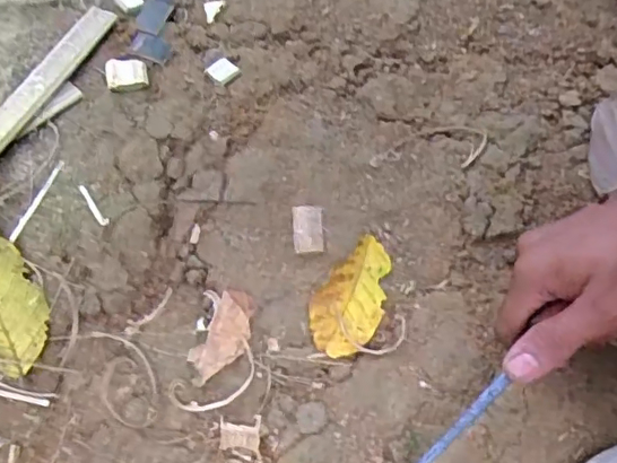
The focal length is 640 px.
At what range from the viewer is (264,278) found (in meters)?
0.436

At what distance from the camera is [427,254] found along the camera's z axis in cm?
44.5

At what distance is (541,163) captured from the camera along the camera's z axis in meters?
0.472

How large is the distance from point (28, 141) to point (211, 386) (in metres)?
0.243

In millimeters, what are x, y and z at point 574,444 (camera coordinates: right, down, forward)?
(155, 124, 372)

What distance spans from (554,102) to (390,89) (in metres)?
0.129

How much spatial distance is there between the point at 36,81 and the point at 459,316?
0.365 meters

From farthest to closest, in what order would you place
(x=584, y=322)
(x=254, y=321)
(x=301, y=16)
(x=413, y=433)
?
(x=301, y=16), (x=254, y=321), (x=413, y=433), (x=584, y=322)

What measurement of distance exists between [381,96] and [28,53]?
29.9cm

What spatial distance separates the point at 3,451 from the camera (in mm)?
401

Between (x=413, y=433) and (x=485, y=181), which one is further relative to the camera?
(x=485, y=181)

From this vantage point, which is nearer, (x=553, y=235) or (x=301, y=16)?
(x=553, y=235)

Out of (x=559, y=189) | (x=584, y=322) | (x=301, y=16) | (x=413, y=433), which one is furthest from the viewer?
(x=301, y=16)

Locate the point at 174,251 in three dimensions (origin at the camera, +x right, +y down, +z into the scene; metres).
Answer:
(-0.094, 0.014, 0.450)

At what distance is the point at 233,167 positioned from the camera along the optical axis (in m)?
0.476

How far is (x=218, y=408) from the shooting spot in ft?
1.322

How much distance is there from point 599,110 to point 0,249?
0.442m

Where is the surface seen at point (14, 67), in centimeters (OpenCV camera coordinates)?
(-24.5, -13.7, 53.2)

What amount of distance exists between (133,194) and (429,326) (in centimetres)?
22.9

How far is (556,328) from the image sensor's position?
0.335 metres

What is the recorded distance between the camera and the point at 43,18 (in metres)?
0.561

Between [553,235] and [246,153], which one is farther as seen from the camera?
[246,153]

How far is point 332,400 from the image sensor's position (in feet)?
1.303
